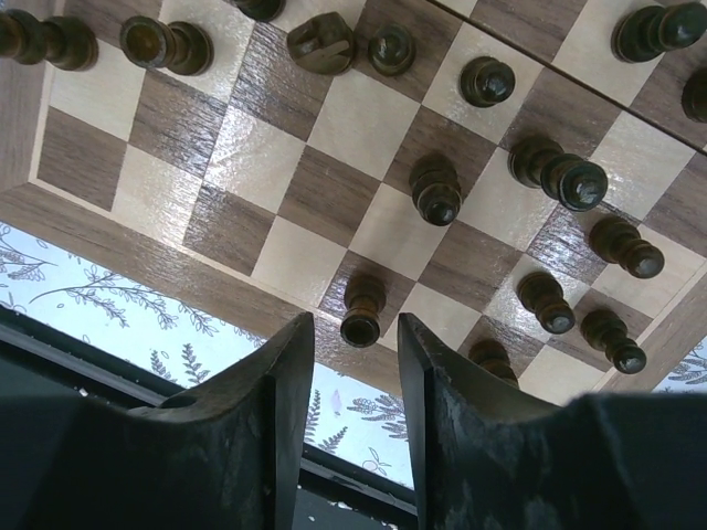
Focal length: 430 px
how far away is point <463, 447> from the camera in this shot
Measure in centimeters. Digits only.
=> 6
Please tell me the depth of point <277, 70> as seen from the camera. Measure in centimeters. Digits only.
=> 15
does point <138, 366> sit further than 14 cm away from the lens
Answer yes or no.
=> Yes.
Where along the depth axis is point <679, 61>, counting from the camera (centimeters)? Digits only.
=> 14
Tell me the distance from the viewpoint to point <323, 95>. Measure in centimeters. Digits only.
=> 15
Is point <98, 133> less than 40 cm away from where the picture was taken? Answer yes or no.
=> Yes.
